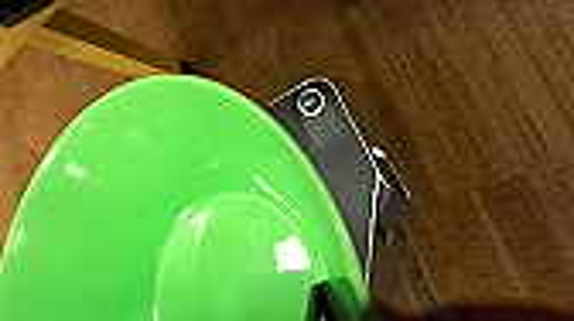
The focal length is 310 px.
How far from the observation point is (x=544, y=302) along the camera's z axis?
705mm

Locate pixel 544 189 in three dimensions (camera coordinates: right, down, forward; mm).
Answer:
(587, 66, 700)

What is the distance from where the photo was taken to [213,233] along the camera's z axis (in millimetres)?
192

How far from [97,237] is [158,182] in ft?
0.164

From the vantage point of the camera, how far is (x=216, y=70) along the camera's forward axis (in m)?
1.095

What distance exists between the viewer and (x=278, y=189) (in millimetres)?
177

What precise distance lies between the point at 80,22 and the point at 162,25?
0.517 meters

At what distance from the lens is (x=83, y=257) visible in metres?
0.188

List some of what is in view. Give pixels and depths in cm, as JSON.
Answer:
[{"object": "green bowl", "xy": [162, 213], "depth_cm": 19.8}]

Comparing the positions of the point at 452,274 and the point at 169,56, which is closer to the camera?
the point at 452,274

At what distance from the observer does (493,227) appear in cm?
74.1

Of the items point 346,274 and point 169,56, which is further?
point 169,56

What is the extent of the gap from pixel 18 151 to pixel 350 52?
72.34 inches

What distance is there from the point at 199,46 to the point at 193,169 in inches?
41.84

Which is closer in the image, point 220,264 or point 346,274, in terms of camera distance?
point 346,274

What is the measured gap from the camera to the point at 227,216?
191 mm

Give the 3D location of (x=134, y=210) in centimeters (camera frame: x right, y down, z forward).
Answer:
(-9.5, 3.1, 19.4)

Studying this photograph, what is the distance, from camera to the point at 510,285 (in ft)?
2.386
